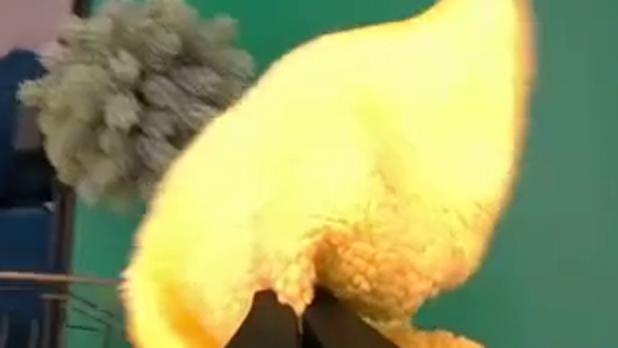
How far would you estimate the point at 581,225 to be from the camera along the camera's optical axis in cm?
43.7

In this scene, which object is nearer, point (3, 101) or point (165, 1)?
point (165, 1)

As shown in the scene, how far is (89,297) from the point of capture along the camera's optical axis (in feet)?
1.635

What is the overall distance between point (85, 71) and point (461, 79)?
32.7cm

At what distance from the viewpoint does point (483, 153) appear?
108mm

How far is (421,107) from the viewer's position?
0.109 metres

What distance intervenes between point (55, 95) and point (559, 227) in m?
0.335

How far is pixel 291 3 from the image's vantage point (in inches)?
21.05

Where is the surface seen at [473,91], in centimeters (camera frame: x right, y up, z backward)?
(2.6, 1.3, -11.0)

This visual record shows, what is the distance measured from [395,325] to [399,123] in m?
0.033

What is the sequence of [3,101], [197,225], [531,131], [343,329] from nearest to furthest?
[343,329], [197,225], [531,131], [3,101]

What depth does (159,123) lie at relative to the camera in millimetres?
398

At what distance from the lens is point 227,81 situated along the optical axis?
41.1 centimetres

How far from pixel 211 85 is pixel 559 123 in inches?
9.22

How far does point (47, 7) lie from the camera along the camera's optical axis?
1.649 metres

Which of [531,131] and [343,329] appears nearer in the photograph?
[343,329]

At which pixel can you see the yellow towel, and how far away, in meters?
(355, 243), 0.100 meters

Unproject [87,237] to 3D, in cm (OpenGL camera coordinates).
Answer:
(-18.4, -5.2, -51.4)
